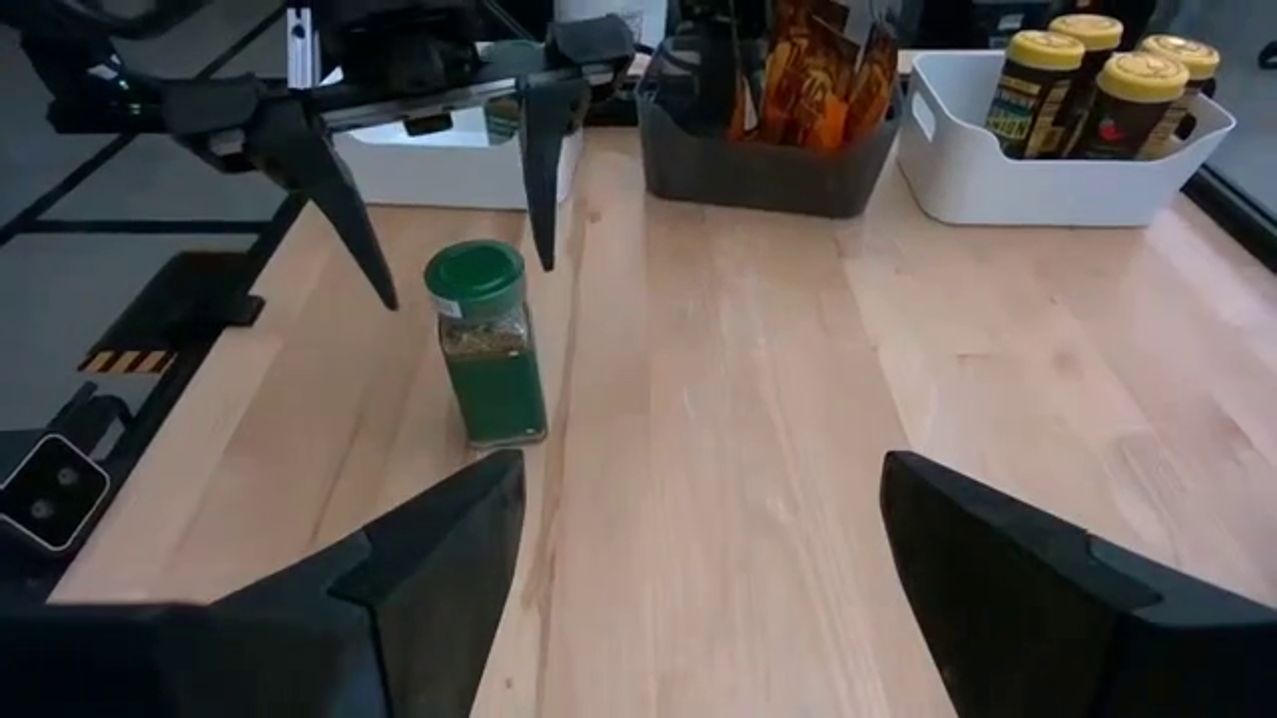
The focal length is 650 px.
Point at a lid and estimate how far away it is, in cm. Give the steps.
Pixel: (1194, 52)
Endpoints: (1153, 34), (1214, 69)
Size in the image = √((1214 - 1153)² + (69 - 34)²) = 70 px
Real size ≈ 4.9 cm
Distance from the camera = focal length × real size / size in the image = 650 × 4.9 / 70 = 45.5 cm
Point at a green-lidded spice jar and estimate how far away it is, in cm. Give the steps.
Pixel: (475, 286)
Endpoints: (441, 350), (534, 336)
Size in the image = √((534 - 441)² + (350 - 336)²) = 94 px
Real size ≈ 4.3 cm
Distance from the camera = focal length × real size / size in the image = 650 × 4.3 / 94 = 29.7 cm
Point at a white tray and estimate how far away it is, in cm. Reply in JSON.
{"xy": [978, 188], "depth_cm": 47.1}
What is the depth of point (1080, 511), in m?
0.322
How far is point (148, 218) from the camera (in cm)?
195.2
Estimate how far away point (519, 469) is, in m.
0.101
